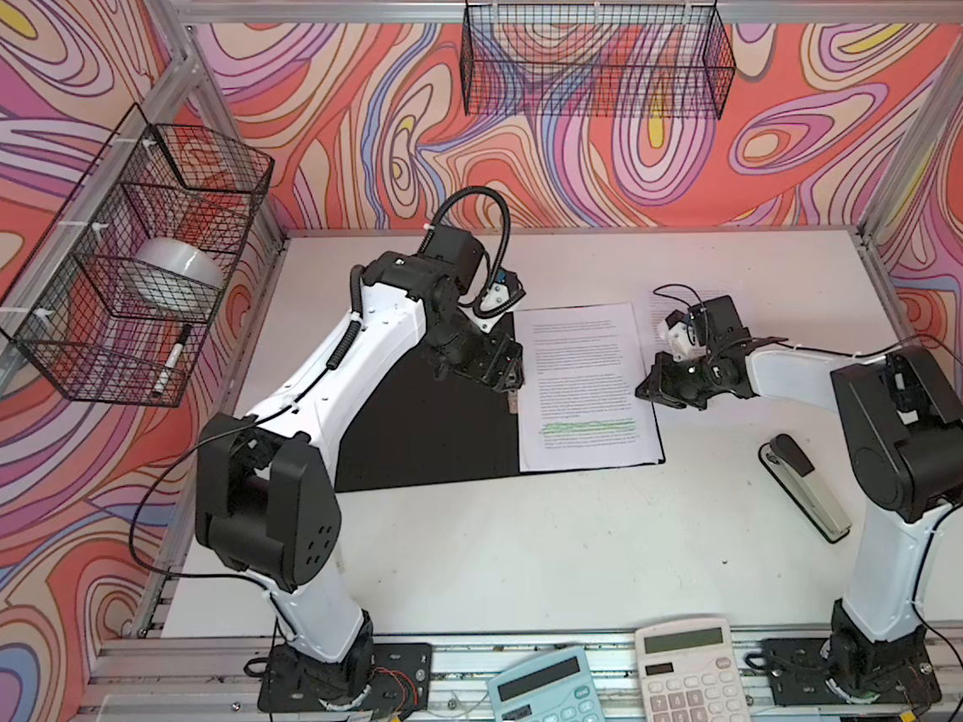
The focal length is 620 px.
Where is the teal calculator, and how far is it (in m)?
(551, 716), 0.700 m
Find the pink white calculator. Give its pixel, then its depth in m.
(698, 713), 0.709 m
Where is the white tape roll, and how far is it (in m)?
(207, 267), 0.755 m
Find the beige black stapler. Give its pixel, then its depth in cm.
(781, 452), 89.7 cm
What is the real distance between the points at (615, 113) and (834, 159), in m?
0.43
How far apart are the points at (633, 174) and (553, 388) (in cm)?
45.0
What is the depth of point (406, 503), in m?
0.89
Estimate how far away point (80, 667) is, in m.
0.73
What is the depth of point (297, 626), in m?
0.57
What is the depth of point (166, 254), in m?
0.75
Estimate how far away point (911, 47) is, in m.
1.00
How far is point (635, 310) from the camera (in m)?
1.10
